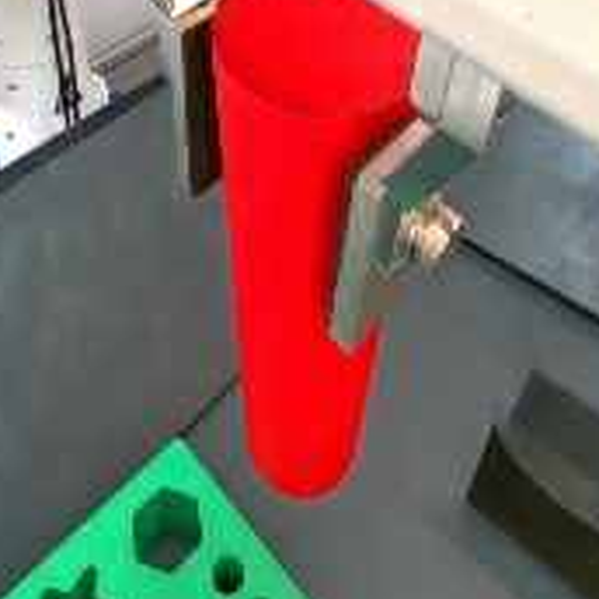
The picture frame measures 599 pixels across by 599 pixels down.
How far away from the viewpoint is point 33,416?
0.402 m

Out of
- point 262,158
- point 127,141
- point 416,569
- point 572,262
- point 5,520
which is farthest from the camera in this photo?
point 572,262

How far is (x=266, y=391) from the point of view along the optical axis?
0.617 feet

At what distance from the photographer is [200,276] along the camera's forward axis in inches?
19.78

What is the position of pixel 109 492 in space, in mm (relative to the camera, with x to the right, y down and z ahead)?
(-157, 120, 432)

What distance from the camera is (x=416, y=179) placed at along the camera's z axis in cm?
12.4

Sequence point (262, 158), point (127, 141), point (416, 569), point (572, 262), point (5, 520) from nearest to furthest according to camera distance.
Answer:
1. point (262, 158)
2. point (5, 520)
3. point (416, 569)
4. point (127, 141)
5. point (572, 262)

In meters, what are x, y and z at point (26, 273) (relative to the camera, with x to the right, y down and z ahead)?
(-0.215, -0.016, 0.410)

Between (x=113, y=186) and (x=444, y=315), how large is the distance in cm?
34.4

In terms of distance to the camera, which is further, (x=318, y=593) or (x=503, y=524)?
(x=503, y=524)

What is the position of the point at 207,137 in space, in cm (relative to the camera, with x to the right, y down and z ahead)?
(-2.6, -3.3, 15.1)

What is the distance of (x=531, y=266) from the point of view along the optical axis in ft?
1.998

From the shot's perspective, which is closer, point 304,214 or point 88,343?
point 304,214

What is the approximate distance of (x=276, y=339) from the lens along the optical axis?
0.170 metres

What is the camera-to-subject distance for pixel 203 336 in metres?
0.498

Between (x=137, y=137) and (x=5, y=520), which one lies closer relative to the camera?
(x=5, y=520)

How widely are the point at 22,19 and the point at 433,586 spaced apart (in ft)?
1.779

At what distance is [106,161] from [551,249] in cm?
45.5

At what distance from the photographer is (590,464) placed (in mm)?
471

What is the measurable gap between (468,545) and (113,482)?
290 mm

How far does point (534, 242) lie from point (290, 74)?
539mm

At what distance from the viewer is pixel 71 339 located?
16.76 inches
